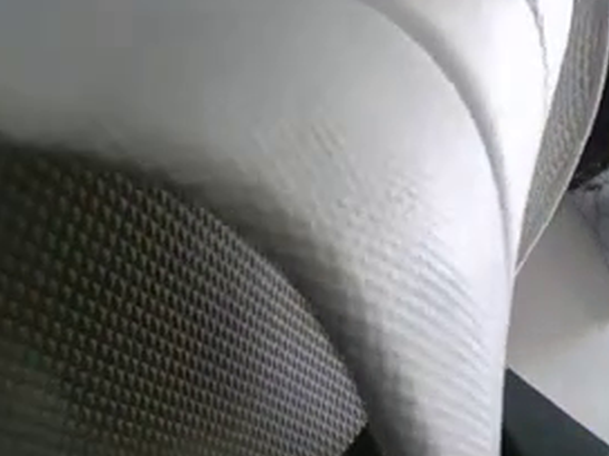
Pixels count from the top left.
Q: From this vantage point, how far off is the point at [554, 329]?
A. 22.04 m B. 10.58 m C. 5.08 m D. 2.44 m
A: D. 2.44 m
Q: Out of the point at [563, 430] and the point at [567, 273], which one is the farther away?
A. the point at [563, 430] B. the point at [567, 273]
A: B. the point at [567, 273]
Q: What is the depth value of the point at [576, 318]?
A. 4.19 m B. 6.89 m C. 11.33 m D. 2.55 m
A: D. 2.55 m
Q: Camera distance of the point at [565, 233]?
A. 0.85 m B. 2.84 m C. 5.19 m D. 1.55 m
A: B. 2.84 m
Q: How far away from the viewer does the point at [540, 352] sit?
A. 1.54 m B. 2.32 m
A: B. 2.32 m
